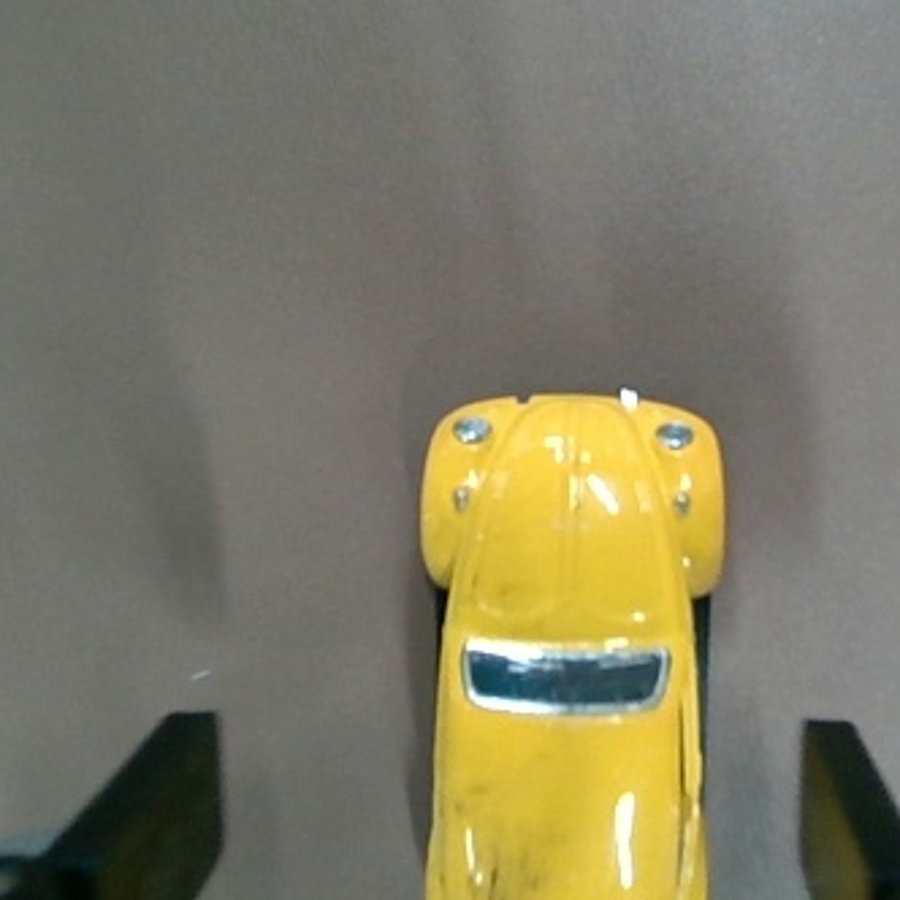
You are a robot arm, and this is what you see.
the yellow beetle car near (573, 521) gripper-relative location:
Right: 1 cm / up: 4 cm / back: 0 cm.
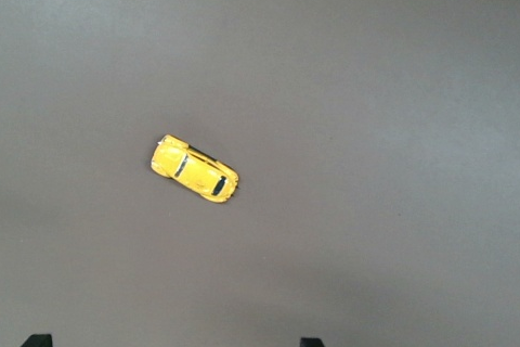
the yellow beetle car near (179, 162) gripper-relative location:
Left: 2 cm / up: 6 cm / forward: 34 cm.
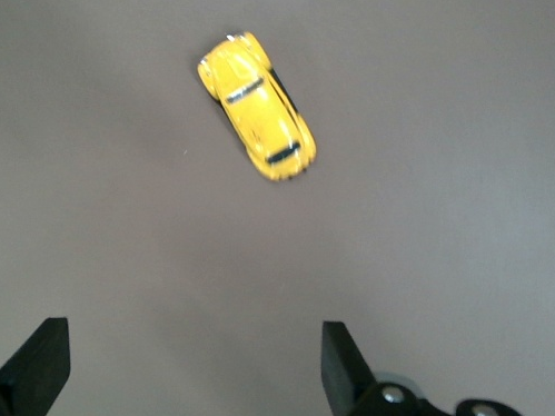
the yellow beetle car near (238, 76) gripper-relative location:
Right: 2 cm / up: 11 cm / forward: 14 cm.
